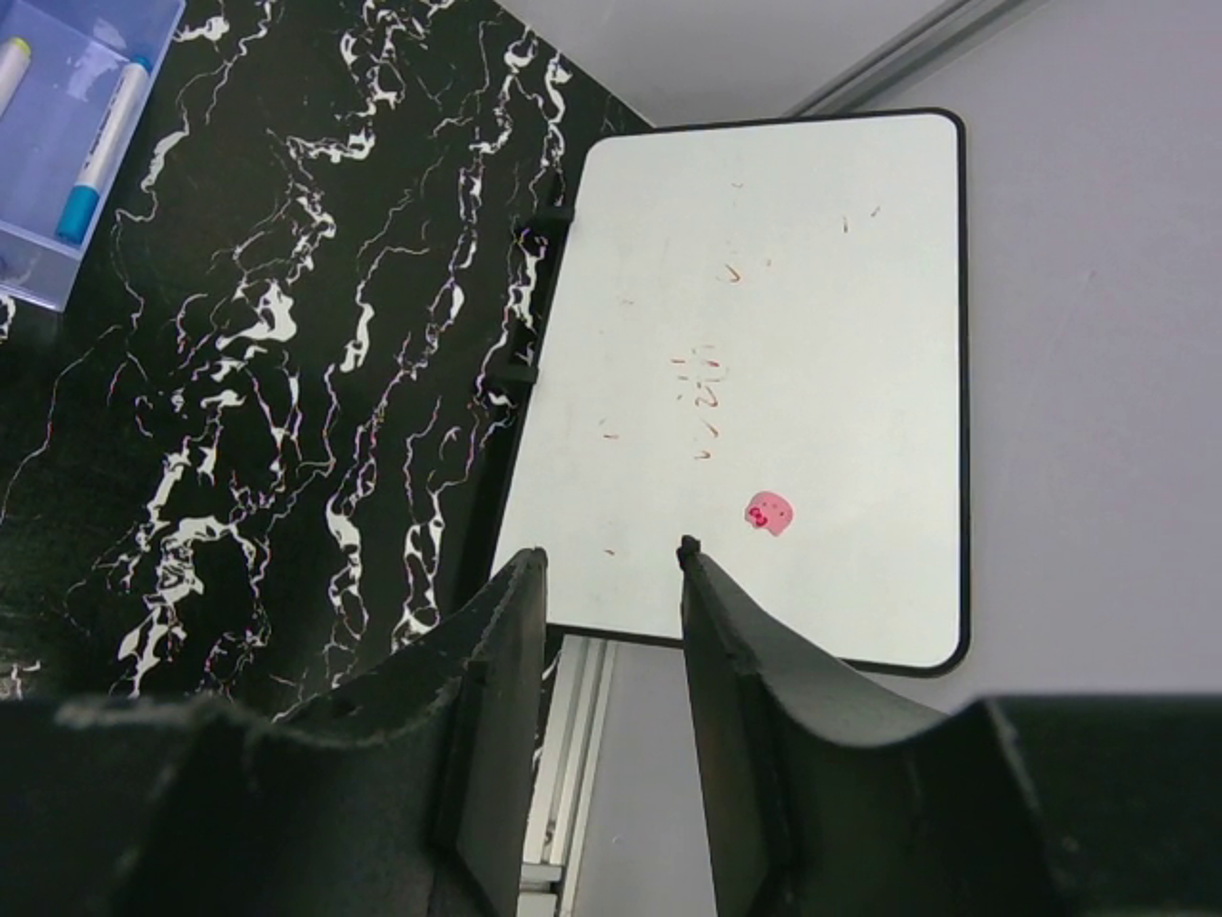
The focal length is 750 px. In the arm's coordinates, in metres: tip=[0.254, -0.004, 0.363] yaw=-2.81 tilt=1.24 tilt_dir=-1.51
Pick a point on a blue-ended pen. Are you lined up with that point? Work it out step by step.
Blue-ended pen: pixel (104, 157)
Spot straight below the gripper: (234, 638)
Error right in the image ≈ -0.104 m
Error up in the image ≈ 0.258 m
Image right, in the arm's axes = (cos(yaw), sin(yaw)) = (cos(-2.81), sin(-2.81)) = (-0.946, -0.326)
Image up, in the arm's axes = (-sin(yaw), cos(yaw)) = (0.326, -0.946)
Move = error right × image right + error up × image up = -0.104 × (-0.946, -0.326) + 0.258 × (0.326, -0.946) = (0.182, -0.210) m
Goal = tip + move = (0.254, -0.004) + (0.182, -0.210) = (0.436, -0.214) m
Length of the move = √(0.182² + (-0.210)²) = 0.278 m
Lined up (within 0.02 m)? 0.278 ≥ 0.02, so no
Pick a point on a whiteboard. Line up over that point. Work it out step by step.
Whiteboard: pixel (757, 316)
Spot straight below the gripper: (234, 638)
Error right in the image ≈ 0.279 m
Error up in the image ≈ 0.222 m
Image right, in the arm's axes = (cos(yaw), sin(yaw)) = (cos(-2.81), sin(-2.81)) = (-0.946, -0.326)
Image up, in the arm's axes = (-sin(yaw), cos(yaw)) = (0.326, -0.946)
Move = error right × image right + error up × image up = 0.279 × (-0.946, -0.326) + 0.222 × (0.326, -0.946) = (-0.192, -0.301) m
Goal = tip + move = (0.254, -0.004) + (-0.192, -0.301) = (0.062, -0.305) m
Length of the move = √((-0.192)² + (-0.301)²) = 0.357 m
Already lined up (within 0.02 m)? 0.357 ≥ 0.02, so no
